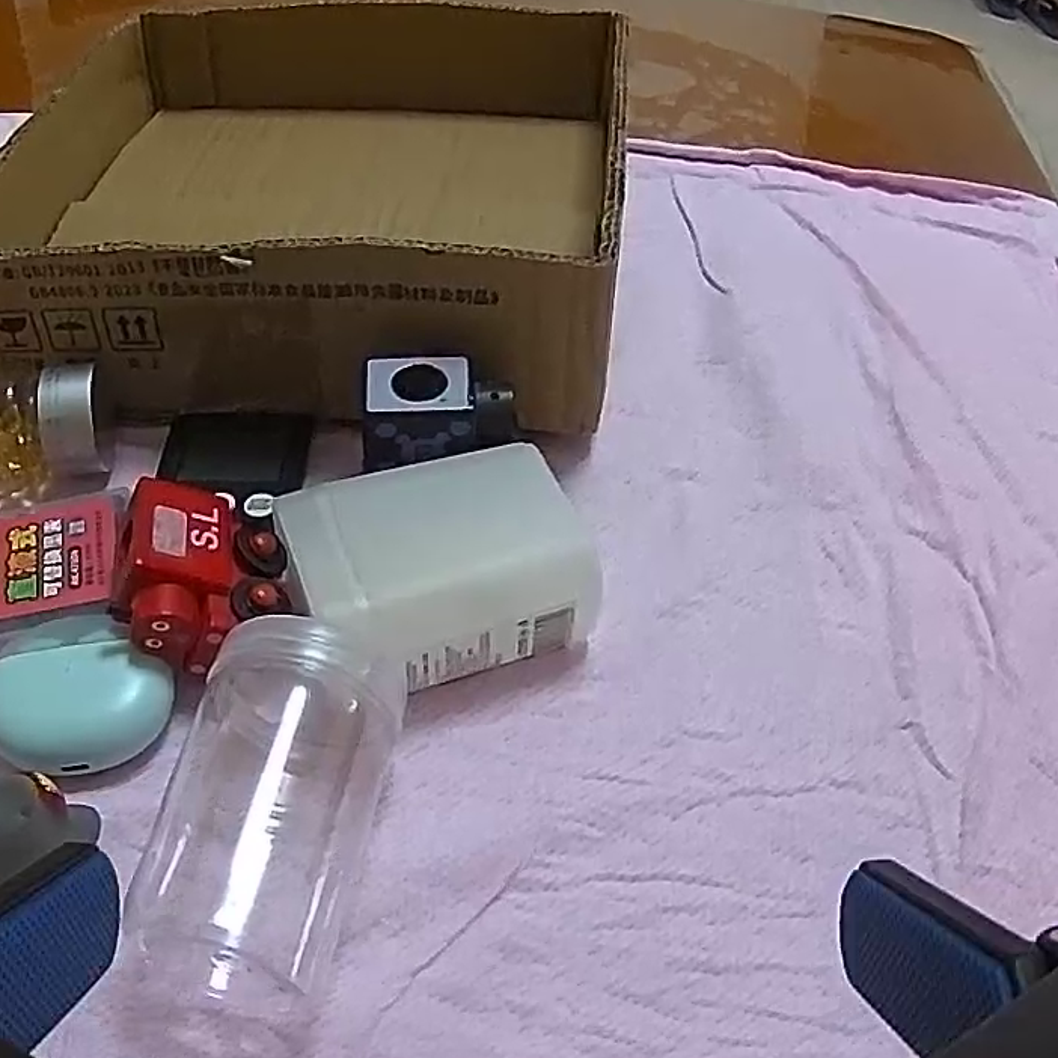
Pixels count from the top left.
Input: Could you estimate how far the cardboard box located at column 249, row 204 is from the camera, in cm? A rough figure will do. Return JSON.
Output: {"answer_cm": 48}
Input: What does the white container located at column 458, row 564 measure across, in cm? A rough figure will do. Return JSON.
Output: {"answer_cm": 8}
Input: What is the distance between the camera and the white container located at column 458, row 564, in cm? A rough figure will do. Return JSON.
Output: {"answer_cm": 31}
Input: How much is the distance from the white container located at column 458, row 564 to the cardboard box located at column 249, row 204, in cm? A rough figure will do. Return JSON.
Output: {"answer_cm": 26}
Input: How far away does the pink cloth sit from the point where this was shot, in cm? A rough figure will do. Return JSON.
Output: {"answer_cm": 35}
